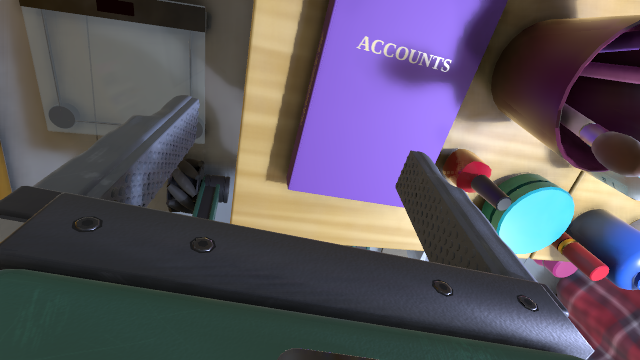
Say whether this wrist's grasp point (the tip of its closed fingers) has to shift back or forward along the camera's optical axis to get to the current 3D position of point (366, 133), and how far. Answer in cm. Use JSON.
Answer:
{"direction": "forward", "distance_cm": 11.8}

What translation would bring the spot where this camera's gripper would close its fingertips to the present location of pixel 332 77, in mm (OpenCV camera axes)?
(18, -63, 91)

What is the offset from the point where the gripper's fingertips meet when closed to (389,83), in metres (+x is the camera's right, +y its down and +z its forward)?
(0.065, -0.061, 0.100)

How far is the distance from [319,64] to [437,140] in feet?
0.420

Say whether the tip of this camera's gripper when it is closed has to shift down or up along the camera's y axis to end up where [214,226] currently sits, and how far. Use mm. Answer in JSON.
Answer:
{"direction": "down", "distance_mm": 28}

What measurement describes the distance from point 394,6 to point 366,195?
16.2 centimetres

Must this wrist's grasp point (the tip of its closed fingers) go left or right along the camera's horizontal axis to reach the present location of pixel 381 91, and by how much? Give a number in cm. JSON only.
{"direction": "right", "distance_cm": 5.9}

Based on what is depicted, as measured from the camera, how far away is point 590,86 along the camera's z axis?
1.042 feet

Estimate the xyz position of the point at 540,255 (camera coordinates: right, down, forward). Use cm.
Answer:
(28.0, 9.6, 44.3)

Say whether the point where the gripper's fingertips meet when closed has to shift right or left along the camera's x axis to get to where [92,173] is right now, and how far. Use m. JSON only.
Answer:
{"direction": "left", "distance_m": 0.053}

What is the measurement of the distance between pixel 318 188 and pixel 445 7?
0.584 feet

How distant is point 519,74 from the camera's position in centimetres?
27.9

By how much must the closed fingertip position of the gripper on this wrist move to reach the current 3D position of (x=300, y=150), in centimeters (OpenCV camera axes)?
(-0.9, -0.8, 11.7)

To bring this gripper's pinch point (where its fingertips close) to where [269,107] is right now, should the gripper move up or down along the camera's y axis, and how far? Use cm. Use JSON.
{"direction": "up", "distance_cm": 4.5}

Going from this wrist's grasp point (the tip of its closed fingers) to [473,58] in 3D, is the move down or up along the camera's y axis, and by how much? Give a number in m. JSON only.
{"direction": "up", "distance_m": 0.081}

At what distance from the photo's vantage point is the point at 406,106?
296mm

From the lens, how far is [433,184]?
15.4 centimetres

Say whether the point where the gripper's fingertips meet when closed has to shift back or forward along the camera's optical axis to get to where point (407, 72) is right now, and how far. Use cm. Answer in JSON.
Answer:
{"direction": "forward", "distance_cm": 9.7}

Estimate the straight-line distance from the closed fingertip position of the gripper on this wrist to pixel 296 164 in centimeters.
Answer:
12.3

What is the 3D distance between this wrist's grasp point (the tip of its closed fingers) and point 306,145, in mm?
116
